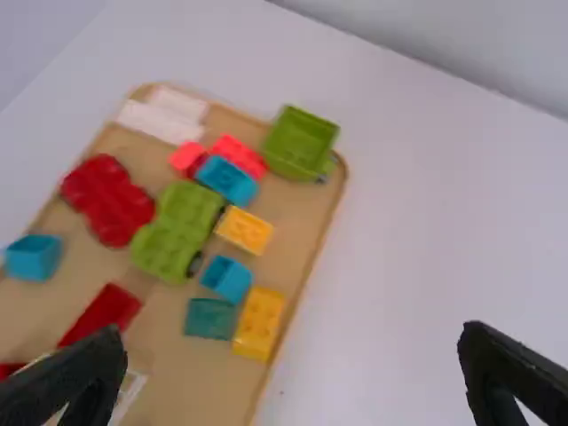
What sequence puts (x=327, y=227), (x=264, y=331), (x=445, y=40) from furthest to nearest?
1. (x=445, y=40)
2. (x=327, y=227)
3. (x=264, y=331)

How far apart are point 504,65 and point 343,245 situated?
31.9cm

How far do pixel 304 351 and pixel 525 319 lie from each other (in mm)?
223

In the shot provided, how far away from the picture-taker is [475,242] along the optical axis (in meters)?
0.366

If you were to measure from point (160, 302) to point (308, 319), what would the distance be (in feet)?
0.459

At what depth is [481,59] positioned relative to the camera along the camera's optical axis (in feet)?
1.441

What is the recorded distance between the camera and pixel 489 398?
0.082 meters

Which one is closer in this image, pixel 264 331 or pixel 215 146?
pixel 264 331

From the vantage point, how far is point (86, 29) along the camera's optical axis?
1.440 feet

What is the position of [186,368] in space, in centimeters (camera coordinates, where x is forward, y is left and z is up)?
(30.3, 9.2, -13.4)

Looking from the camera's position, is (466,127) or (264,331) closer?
(264,331)

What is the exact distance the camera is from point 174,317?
318 mm

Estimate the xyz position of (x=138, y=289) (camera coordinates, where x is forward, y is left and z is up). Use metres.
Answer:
(0.326, 0.144, -0.069)

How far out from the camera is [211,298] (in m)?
0.326

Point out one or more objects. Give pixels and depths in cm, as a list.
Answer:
- block tray [208,382]: 30.0 cm

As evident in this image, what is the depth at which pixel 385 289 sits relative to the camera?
13.45 inches

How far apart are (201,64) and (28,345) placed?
0.350 metres

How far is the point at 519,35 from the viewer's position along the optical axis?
39.8 cm
